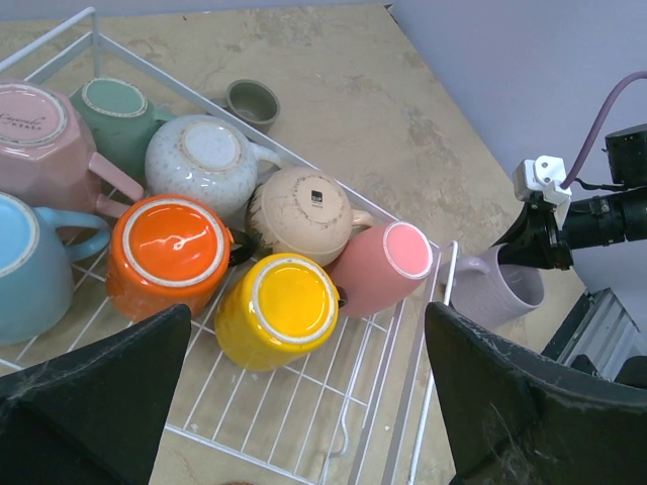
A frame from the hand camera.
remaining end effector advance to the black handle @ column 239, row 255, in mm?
About 166 mm, forward only.

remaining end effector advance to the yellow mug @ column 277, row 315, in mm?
About 81 mm, forward only.

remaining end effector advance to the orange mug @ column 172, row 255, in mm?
About 103 mm, forward only.

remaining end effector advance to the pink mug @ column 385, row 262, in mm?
About 140 mm, forward only.

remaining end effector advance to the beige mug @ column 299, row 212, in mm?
About 168 mm, forward only.

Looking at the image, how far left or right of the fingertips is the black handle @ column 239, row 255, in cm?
7.6 cm to the left to line up with the black handle @ column 239, row 255.

